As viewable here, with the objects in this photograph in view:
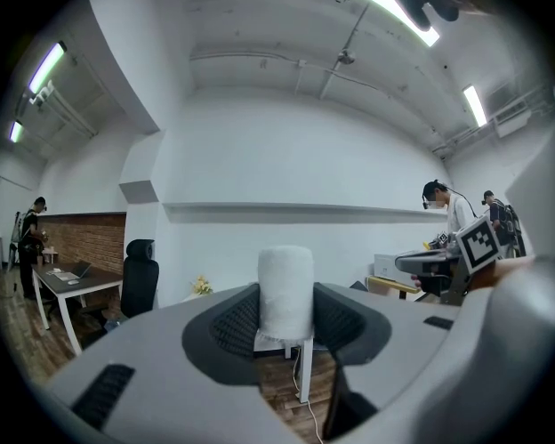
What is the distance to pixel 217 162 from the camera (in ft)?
3.418

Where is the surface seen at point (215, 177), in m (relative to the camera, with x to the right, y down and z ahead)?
(-0.509, -0.365, 1.021)

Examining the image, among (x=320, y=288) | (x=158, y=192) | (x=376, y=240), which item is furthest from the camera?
(x=376, y=240)

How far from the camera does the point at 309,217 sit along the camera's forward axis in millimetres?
1259

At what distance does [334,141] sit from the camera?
1266 mm

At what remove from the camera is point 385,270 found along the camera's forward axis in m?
1.022

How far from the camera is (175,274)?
1000mm

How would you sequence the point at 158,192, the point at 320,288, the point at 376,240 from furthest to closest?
the point at 376,240
the point at 158,192
the point at 320,288

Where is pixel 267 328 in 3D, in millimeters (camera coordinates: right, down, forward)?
(-9, 89, 95)

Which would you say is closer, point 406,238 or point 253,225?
point 253,225

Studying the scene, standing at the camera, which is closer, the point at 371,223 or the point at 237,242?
the point at 237,242

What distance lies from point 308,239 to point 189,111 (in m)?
1.896

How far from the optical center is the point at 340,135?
1.296 meters

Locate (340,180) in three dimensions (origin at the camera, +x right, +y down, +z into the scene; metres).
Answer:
(0.603, -0.404, 1.187)

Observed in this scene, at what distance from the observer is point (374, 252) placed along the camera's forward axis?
4.301ft

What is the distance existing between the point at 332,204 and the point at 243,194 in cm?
76.5

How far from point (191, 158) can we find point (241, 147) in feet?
1.509

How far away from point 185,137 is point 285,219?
4.171 feet

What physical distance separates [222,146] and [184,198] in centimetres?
57.0

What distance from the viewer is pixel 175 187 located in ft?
3.147

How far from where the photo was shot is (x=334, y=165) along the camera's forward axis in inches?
47.46

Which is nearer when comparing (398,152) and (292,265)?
(292,265)

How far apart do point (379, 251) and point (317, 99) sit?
2.095 metres
